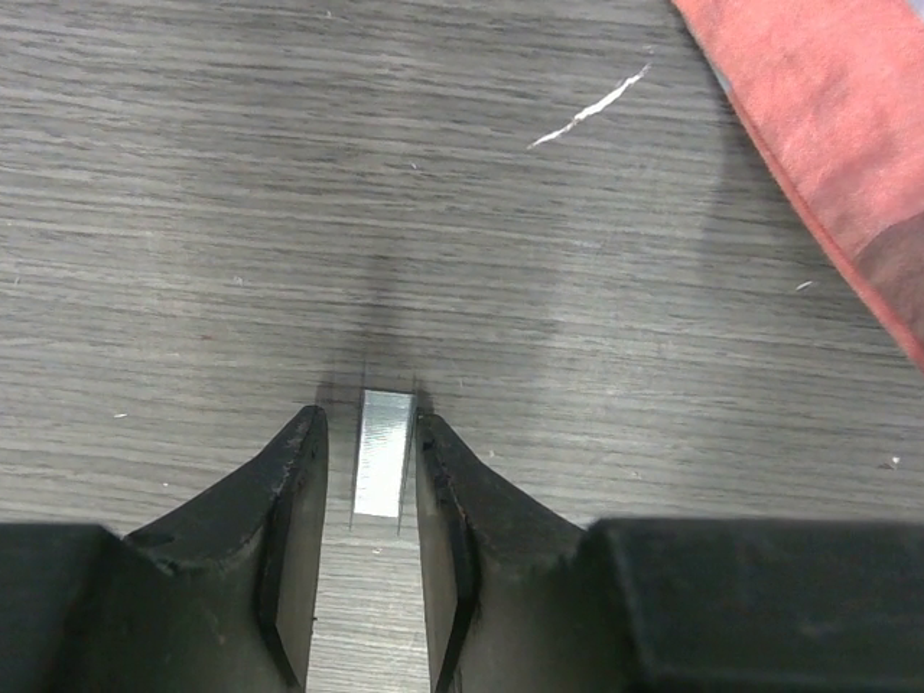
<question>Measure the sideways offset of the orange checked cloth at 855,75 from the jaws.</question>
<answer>8.2 cm right, approximately.</answer>
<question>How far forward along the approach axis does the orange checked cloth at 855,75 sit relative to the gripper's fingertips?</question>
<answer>About 1.9 cm.</answer>
